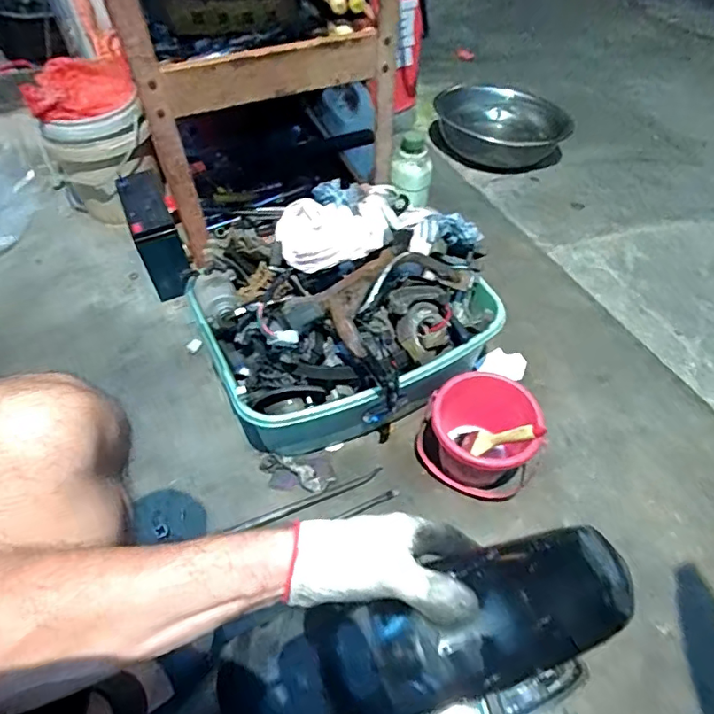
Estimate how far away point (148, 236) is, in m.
0.978
